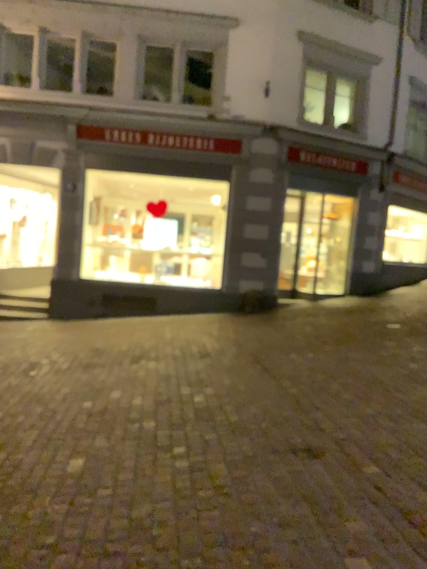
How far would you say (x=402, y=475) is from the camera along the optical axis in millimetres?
2613

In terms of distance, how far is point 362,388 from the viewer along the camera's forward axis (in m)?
4.17

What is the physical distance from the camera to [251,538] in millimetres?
2084

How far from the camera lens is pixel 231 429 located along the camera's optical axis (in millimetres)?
3357

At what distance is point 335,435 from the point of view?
3193 millimetres

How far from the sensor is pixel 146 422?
3.57 meters

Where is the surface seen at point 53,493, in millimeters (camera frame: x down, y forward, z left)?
(1145, 2543, 847)

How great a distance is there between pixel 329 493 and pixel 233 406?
1.46m

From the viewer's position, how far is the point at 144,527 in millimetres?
2201

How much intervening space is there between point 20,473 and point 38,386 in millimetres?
1954

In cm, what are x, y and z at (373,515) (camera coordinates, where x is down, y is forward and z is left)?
(110, 222, -75)

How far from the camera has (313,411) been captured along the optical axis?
12.0ft

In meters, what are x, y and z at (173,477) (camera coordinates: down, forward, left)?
(1.11, 2.67, 0.22)

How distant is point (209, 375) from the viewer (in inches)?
190

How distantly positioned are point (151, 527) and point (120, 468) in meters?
0.67
